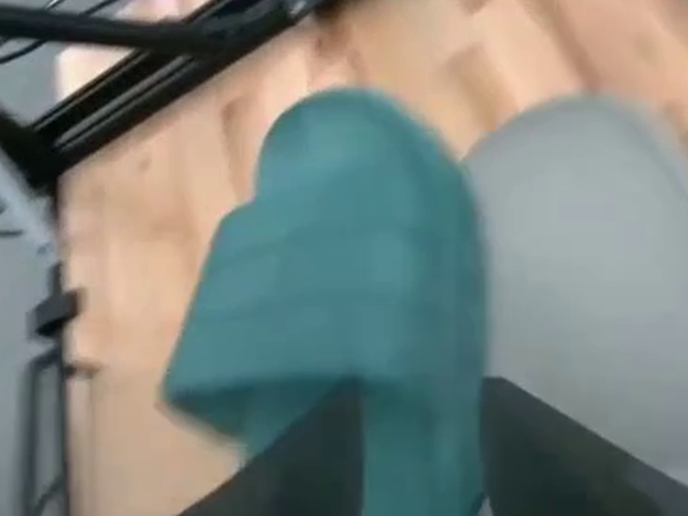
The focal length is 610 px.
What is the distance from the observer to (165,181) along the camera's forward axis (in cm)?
58.6

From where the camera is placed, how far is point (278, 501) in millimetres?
62

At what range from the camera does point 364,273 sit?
182 mm

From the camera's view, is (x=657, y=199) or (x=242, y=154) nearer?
(x=657, y=199)

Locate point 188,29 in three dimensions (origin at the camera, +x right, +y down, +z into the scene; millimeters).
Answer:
(-142, -210, 584)

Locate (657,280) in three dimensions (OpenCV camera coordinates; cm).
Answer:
(9.6, 0.7, 18.3)

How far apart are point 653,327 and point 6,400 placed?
200.7cm

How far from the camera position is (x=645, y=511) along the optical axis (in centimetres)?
5.9

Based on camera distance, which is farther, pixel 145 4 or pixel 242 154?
pixel 145 4

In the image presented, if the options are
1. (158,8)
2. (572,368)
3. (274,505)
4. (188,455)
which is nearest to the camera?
(274,505)

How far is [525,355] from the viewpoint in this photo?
0.633ft

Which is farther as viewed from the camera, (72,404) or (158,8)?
(158,8)

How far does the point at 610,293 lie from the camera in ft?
0.615

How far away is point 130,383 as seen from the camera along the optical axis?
0.306m

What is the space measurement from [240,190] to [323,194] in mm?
340

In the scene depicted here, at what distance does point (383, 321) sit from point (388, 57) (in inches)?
15.30

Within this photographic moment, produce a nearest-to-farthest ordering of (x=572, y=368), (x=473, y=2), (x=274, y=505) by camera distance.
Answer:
(x=274, y=505), (x=572, y=368), (x=473, y=2)

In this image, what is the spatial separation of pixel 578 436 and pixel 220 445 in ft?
0.708

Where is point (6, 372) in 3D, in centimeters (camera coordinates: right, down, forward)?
(-101.5, 34.6, 187.2)

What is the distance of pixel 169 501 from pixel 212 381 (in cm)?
11.7

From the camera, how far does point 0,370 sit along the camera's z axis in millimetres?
1886

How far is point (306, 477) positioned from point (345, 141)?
6.64 inches

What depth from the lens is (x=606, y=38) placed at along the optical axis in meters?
0.425
